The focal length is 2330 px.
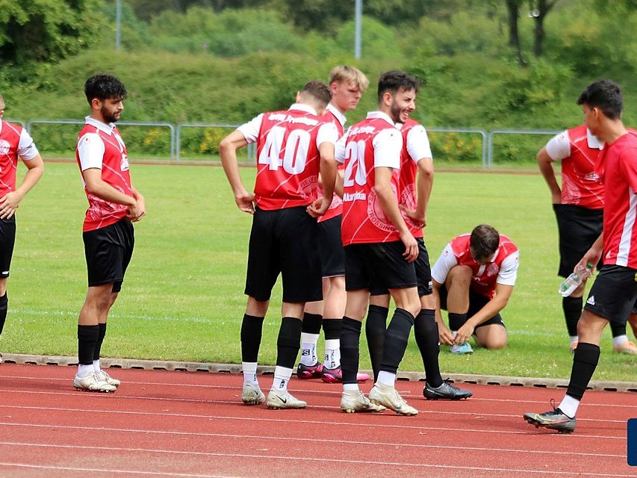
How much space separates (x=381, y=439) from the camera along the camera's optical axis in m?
12.8

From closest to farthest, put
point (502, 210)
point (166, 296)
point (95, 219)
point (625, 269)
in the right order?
point (625, 269)
point (95, 219)
point (166, 296)
point (502, 210)

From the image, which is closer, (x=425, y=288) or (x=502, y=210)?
(x=425, y=288)

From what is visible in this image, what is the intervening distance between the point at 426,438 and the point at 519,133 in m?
61.8

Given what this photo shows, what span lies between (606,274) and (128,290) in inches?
531

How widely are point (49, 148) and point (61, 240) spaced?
39438mm

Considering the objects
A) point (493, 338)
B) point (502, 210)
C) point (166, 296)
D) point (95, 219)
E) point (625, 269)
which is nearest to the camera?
point (625, 269)

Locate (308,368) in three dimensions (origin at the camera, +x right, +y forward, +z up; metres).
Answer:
(-0.08, 17.44, -0.97)

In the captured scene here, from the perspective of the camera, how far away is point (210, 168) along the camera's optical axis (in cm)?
6783

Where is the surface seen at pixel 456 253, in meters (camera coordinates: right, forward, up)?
(1.17, 19.68, -0.12)

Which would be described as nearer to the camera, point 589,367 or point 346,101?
point 589,367

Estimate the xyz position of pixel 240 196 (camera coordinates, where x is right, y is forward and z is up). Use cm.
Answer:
(-49, 1478, 27)

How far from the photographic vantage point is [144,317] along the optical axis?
882 inches

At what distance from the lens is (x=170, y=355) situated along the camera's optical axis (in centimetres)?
1860

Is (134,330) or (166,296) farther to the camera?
(166,296)

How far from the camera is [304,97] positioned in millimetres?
14969

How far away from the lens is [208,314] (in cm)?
2329

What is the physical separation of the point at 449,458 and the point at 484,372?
601cm

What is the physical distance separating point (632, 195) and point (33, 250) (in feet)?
67.2

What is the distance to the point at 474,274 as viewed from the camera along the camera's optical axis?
19807 millimetres

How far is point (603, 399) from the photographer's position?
52.8 ft

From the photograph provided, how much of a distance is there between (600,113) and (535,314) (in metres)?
11.3

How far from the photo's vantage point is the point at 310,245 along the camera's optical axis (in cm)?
1469
